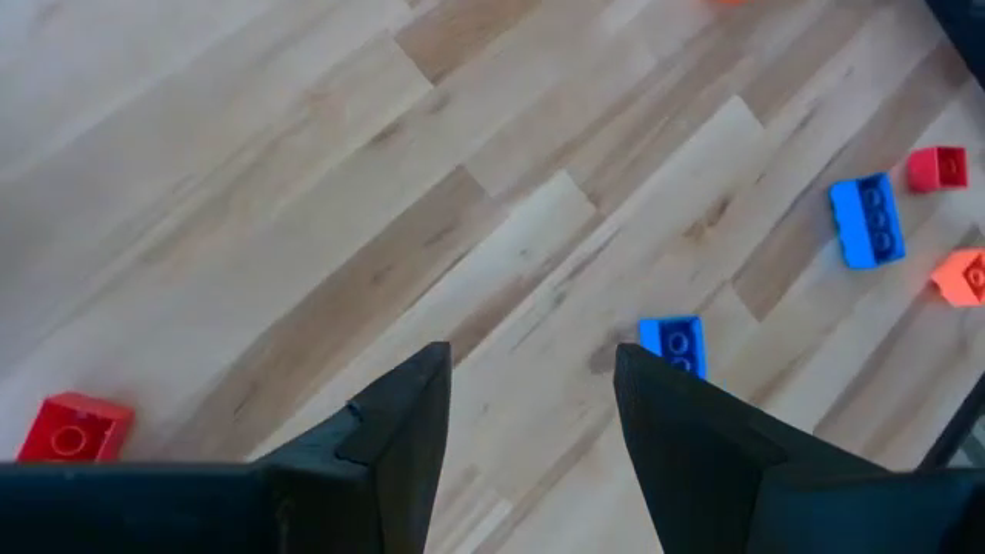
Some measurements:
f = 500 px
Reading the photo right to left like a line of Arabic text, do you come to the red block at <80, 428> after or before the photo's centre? after
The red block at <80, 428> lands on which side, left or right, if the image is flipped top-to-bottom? left
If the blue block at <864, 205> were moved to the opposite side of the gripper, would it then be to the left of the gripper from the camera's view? yes
